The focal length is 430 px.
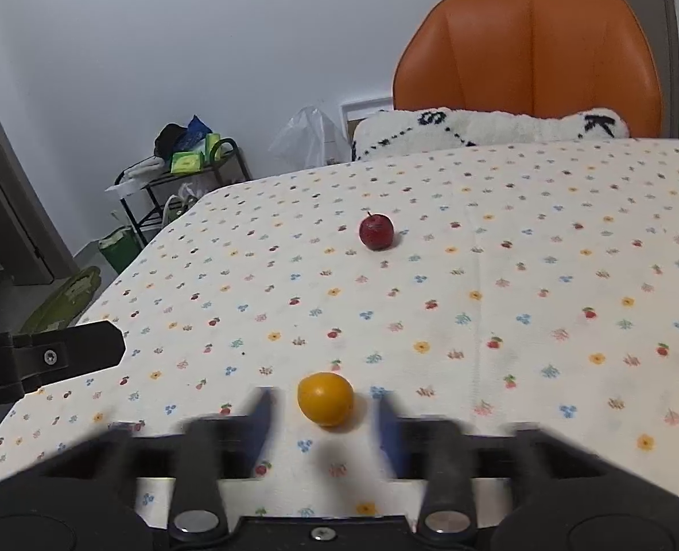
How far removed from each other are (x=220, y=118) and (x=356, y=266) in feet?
5.557

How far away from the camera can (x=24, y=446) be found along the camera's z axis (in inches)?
8.53

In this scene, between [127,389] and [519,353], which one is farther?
[127,389]

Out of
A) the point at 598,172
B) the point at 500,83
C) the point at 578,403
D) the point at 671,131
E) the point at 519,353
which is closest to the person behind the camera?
the point at 578,403

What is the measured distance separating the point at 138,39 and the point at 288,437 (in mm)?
1986

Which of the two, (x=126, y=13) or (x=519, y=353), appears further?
(x=126, y=13)

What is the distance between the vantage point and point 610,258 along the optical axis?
0.219 m

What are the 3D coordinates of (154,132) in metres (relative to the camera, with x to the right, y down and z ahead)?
(-0.879, -0.700, 1.851)

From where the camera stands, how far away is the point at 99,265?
2.271 m

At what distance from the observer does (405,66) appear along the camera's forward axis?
0.694m

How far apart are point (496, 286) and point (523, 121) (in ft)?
1.518

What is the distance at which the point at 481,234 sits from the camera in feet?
0.908

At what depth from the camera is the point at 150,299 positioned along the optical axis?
0.326 meters

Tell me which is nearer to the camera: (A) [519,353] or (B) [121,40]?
(A) [519,353]

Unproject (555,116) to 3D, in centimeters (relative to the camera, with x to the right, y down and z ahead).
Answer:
(35.3, -26.3, 60.5)

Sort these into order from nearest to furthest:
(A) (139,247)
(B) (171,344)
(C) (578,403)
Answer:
(C) (578,403) → (B) (171,344) → (A) (139,247)

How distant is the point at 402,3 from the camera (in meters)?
1.292

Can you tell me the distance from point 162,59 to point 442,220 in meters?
1.807

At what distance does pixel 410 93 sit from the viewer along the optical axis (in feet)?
2.291

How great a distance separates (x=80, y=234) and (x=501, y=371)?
2.804 meters

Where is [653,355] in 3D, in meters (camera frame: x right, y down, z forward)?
(0.148, 0.035, 0.160)

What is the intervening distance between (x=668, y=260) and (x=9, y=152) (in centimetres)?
277.3

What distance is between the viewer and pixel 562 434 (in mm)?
148
